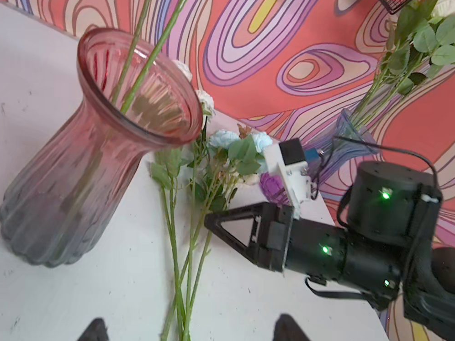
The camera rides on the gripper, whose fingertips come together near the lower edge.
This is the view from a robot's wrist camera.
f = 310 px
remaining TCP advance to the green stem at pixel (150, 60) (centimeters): 19
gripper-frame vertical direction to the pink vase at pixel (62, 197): down
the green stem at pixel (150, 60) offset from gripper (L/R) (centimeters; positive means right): -3
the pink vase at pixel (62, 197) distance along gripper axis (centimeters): 15
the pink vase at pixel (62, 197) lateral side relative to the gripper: left
